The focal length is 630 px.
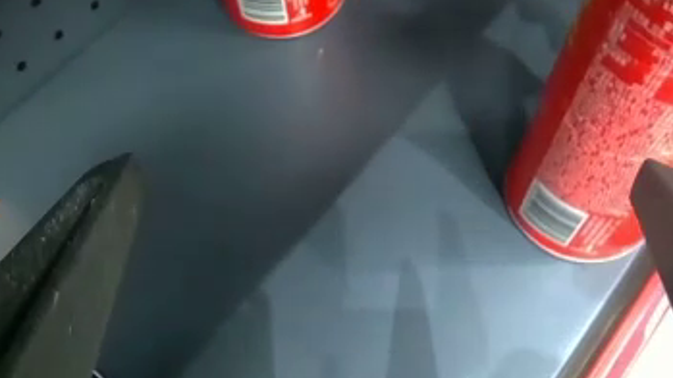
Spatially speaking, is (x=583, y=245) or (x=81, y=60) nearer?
(x=583, y=245)

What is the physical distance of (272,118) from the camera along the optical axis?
0.307 meters

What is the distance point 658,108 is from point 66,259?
157mm

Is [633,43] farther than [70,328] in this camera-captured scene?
Yes

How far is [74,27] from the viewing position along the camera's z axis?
0.326 meters

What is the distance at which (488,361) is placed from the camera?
0.252 metres

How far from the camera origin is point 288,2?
1.019 ft

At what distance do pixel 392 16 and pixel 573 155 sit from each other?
15.3cm

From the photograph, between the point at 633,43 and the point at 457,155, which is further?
the point at 457,155

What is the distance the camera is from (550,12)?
0.335m

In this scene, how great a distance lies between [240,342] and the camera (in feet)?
0.849

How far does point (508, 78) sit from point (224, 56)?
0.144m

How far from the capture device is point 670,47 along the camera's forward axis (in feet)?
0.520

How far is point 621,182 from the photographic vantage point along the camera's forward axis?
208 millimetres

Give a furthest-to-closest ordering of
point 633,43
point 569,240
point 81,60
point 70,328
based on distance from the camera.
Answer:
point 81,60
point 569,240
point 633,43
point 70,328

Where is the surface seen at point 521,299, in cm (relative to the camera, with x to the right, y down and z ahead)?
(7.8, 4.7, 26.3)

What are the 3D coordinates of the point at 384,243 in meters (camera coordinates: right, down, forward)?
(0.021, 0.024, 0.276)

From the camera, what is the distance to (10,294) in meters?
0.086

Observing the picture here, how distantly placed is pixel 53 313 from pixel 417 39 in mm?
272

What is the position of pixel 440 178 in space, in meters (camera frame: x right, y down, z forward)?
(0.048, -0.005, 0.290)

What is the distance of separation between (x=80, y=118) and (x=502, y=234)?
21.3cm

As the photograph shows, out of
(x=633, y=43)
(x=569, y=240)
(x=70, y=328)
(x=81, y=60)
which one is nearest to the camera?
(x=70, y=328)

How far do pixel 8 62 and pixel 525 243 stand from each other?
0.853ft
